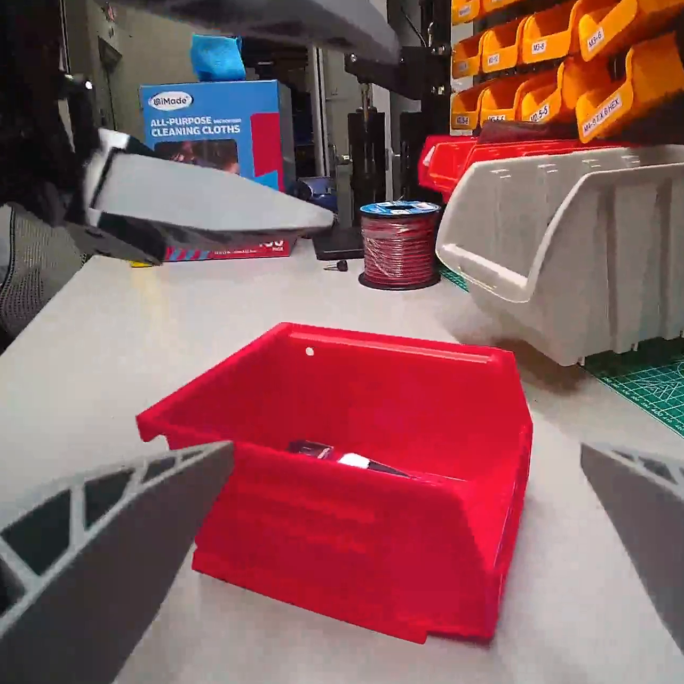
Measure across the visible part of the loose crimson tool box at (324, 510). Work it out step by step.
True size ≈ 13.0 cm
Edges: (312, 611), (346, 330)
Size in the image = √((346 - 312)² + (611 - 330)²) = 283 px
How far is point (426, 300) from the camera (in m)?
0.55
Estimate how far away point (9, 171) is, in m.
0.14
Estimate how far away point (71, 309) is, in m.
0.54
